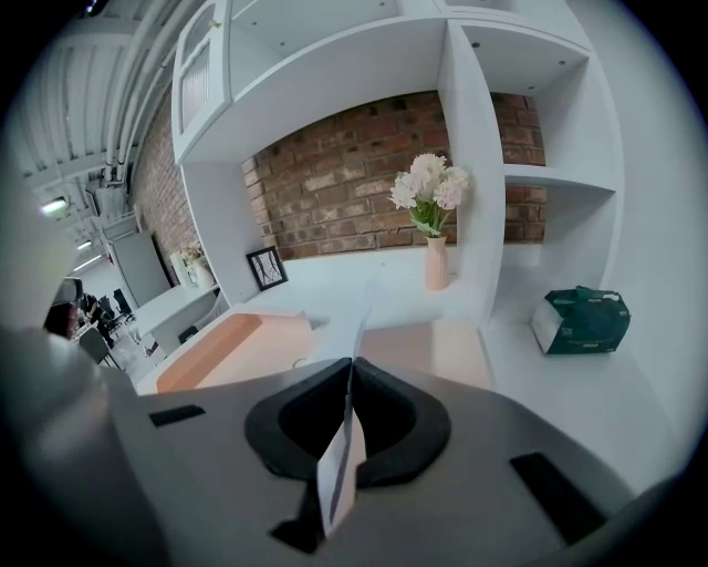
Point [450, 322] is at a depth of twenty-eight centimetres.
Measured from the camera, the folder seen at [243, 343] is thirty-four centimetres away.
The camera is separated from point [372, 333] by thirty-one centimetres.
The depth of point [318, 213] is fifty-nine centimetres.
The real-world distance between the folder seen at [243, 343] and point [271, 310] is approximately eleven centimetres.
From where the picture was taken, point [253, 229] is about sixty centimetres away.
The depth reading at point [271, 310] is thirty-four centimetres.
